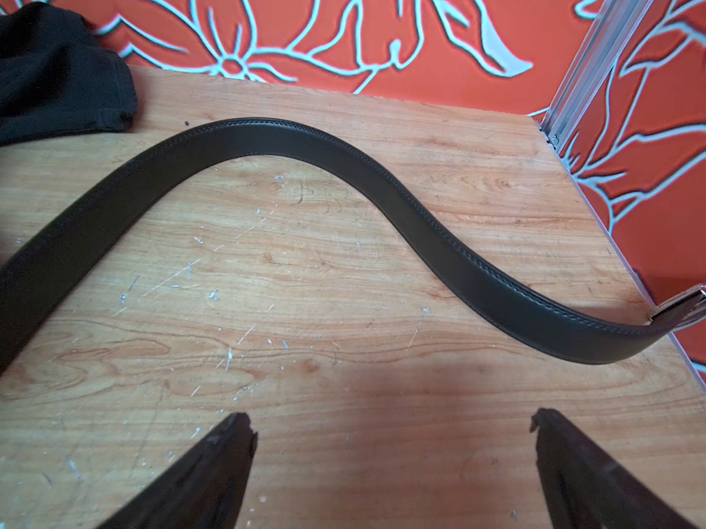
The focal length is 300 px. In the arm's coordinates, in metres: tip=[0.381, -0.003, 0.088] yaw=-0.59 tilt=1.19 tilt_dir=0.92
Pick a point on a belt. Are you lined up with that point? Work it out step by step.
Belt: at (344, 151)
Where the gripper would land if lowered straight down: (375, 469)
Offset right in the picture ≈ -0.041 m
Offset up in the picture ≈ 0.214 m
Picture right, in the arm's axes = (cos(yaw), sin(yaw)) = (cos(-0.59), sin(-0.59)) = (0.831, -0.556)
Picture up, in the arm's axes = (-sin(yaw), cos(yaw)) = (0.556, 0.831)
Move = offset right × picture right + offset up × picture up = -0.041 × (0.831, -0.556) + 0.214 × (0.556, 0.831) = (0.085, 0.201) m
Target = tip + move = (0.381, -0.003) + (0.085, 0.201) = (0.466, 0.198) m
Length of the move = √(0.085² + 0.201²) = 0.218 m
Lined up (within 0.02 m)? 0.218 ≥ 0.02, so no
